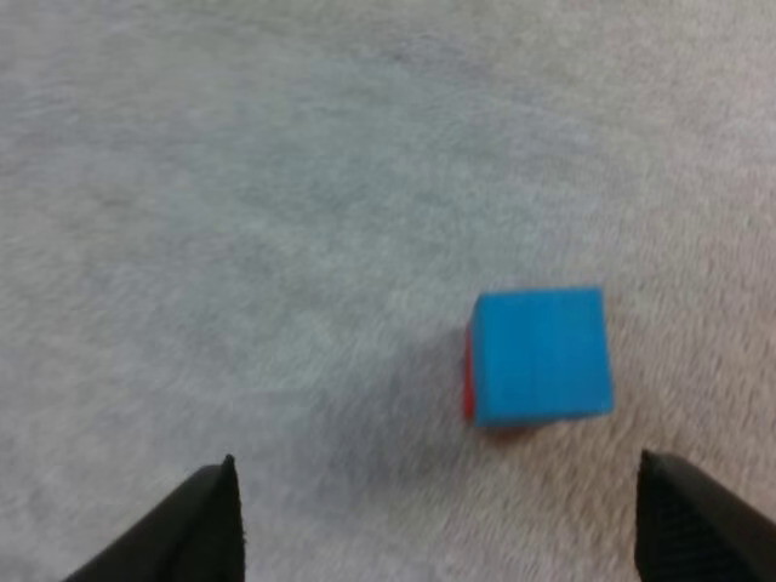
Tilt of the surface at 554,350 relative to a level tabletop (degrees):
1
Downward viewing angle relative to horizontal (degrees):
74
